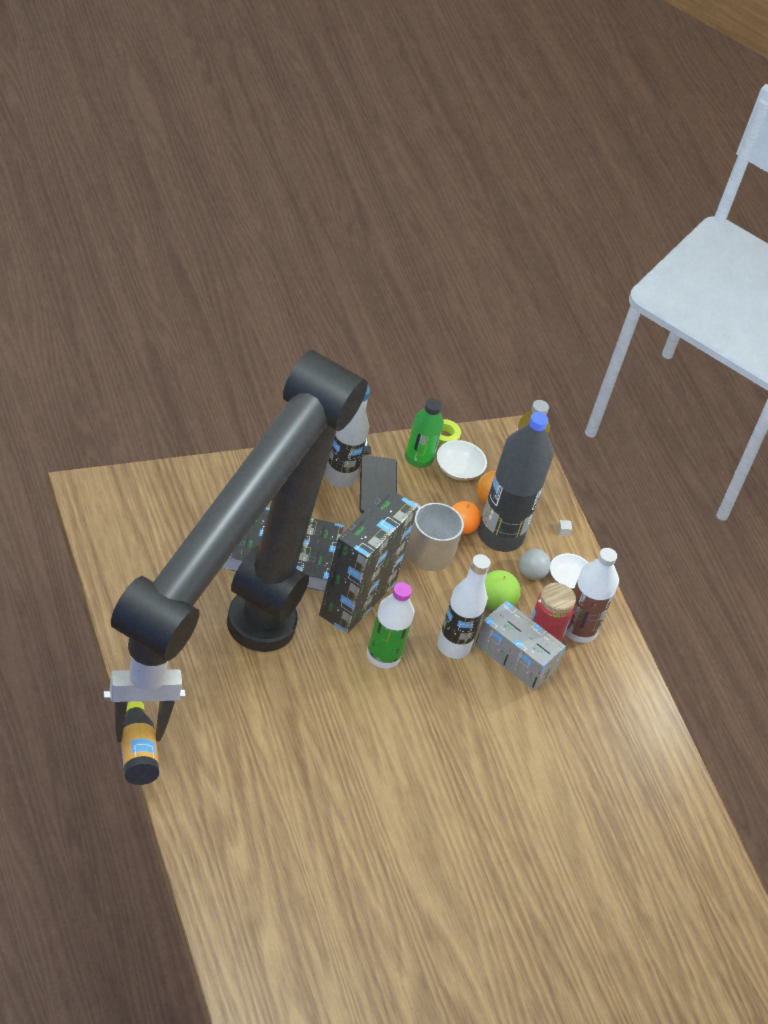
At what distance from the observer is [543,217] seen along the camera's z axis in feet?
19.209

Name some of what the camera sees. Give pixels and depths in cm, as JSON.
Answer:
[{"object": "jar", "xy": [554, 609], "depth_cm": 377.9}, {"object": "bottle", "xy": [465, 611], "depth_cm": 373.3}]

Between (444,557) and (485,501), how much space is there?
0.571 feet

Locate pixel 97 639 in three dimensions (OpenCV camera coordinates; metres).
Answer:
(-0.485, 0.216, 3.722)

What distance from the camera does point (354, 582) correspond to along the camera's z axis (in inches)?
146.71

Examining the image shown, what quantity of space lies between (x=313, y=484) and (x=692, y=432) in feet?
6.874

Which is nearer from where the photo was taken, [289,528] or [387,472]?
[289,528]

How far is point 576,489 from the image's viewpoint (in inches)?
205.57

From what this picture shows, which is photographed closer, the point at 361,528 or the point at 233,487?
the point at 233,487

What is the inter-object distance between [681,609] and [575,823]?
1.462 meters

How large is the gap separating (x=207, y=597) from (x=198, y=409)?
141.3 cm

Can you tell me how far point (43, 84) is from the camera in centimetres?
584.7

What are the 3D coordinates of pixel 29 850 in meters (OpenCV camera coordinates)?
(-0.696, 0.665, 4.317)

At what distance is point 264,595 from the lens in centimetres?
367.3

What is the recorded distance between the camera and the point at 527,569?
394.5 cm

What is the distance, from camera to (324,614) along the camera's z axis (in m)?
3.827

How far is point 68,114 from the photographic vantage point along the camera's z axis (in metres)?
5.785

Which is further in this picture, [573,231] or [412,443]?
[573,231]
